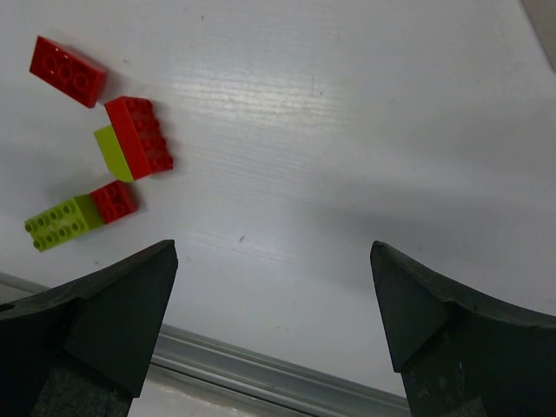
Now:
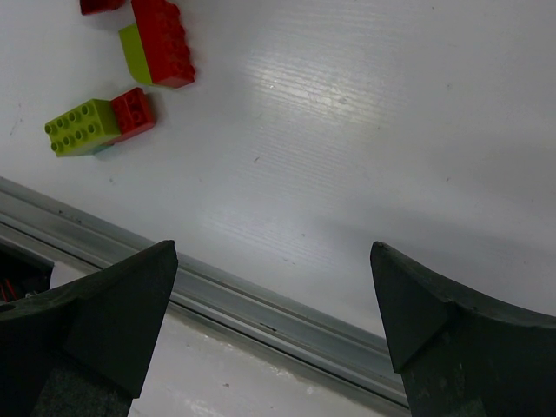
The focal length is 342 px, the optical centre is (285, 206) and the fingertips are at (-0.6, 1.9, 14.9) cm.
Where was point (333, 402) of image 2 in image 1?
out of view
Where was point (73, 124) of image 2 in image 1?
[55, 222]
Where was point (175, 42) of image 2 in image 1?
[152, 138]
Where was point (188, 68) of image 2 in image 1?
[167, 160]
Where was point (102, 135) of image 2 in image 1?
[87, 230]
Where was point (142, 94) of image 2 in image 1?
[122, 185]
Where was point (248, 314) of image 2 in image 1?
[247, 375]
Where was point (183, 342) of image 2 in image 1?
[187, 411]
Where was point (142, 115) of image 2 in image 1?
[124, 206]
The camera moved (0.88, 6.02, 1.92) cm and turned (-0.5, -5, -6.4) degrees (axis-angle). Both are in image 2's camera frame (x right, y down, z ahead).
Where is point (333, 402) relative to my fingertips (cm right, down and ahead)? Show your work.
In image 1: out of view, so can't triangulate
Depth by eye ≈ 29.7 cm
Right of the camera ≈ 4.2 cm
Down from the camera ≈ 17.3 cm
Offset = (right, down, depth) - fingertips = (4.2, 17.3, 29.7) - (-0.6, 1.9, 14.9) = (4.8, 15.4, 14.8) cm
Would the fingertips close on that exact spot? no
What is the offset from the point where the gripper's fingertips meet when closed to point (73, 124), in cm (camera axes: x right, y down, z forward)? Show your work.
In image 1: (55, 222)
Lens distortion: small
With the camera's turn undone = (55, 222) rotated by (0.5, 5, 6.4) degrees = (96, 195)
Shift in y = 195 - 124 = 71 px
Pixels from centre = 195 - 206 = -11 px
Depth = (focal length · move down - pixels from centre · move ahead) / shift = (342 · 6.02 - (-11) · 1.92) / 71 = (2058.84 - (-21.12)) / 71 = 2079.96 / 71 = 29.3 cm
Right of the camera ≈ -18.4 cm
Down from the camera ≈ -7.1 cm
Offset = (right, down, depth) - fingertips = (-18.4, -7.1, 29.3) - (-0.6, 1.9, 14.9) = (-17.8, -9.0, 14.4) cm
Would the fingertips close on that exact spot? no
